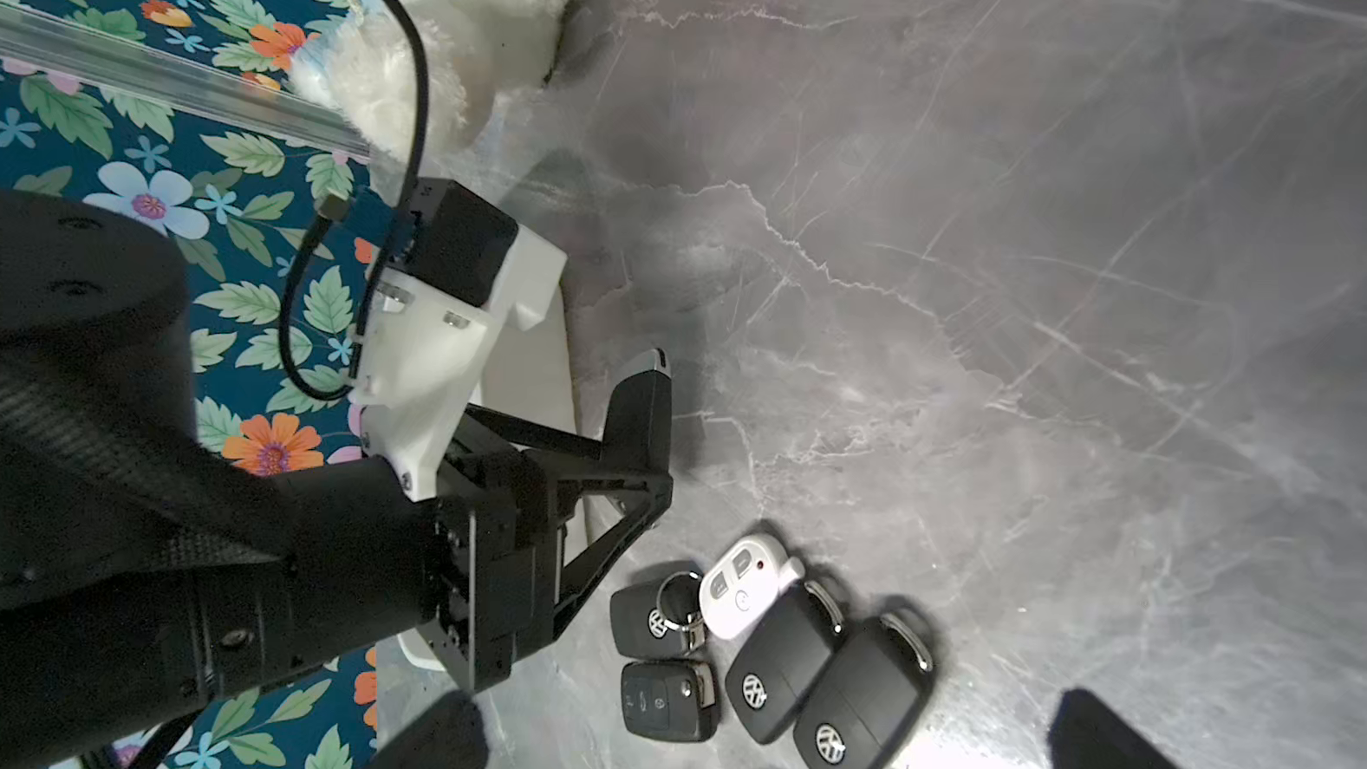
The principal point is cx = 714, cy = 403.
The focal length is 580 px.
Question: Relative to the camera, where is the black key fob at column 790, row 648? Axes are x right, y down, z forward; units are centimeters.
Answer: (1.9, 9.4, 23.1)

